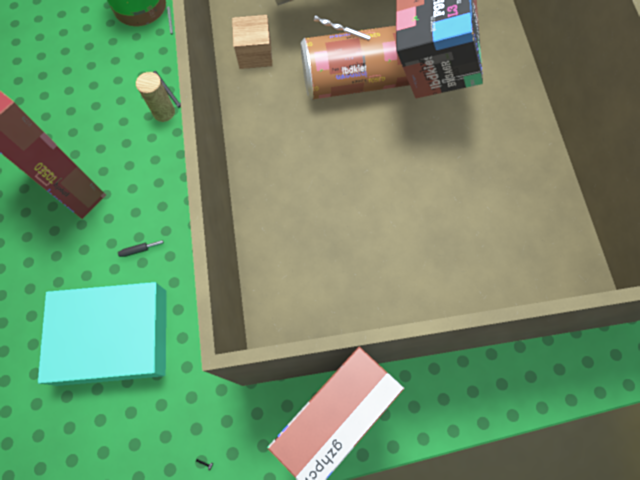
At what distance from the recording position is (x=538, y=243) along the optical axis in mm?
547

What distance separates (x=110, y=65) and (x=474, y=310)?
20.31 inches

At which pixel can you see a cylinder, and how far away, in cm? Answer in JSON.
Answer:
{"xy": [155, 96], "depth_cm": 56.0}

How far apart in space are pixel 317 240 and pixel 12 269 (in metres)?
0.327

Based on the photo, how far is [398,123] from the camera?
597 mm

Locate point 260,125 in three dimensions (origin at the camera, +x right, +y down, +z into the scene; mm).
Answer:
(-69, -133, 599)

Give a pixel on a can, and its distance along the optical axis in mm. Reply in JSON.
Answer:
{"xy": [351, 63], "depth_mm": 554}

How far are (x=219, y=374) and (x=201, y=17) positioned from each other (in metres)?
0.386

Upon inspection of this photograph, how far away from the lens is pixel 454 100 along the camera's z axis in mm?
606

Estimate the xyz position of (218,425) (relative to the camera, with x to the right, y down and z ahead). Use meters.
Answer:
(-0.097, 0.178, 0.495)

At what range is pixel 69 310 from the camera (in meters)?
0.496

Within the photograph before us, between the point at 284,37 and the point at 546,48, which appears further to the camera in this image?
the point at 284,37

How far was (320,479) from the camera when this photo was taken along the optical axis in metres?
0.317

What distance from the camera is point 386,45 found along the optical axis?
554 millimetres

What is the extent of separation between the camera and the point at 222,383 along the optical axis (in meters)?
0.507

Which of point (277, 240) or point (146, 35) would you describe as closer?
point (277, 240)

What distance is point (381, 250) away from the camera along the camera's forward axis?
1.794 ft

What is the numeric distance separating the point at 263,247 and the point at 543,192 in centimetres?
31.2

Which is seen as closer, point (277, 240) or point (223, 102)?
point (277, 240)
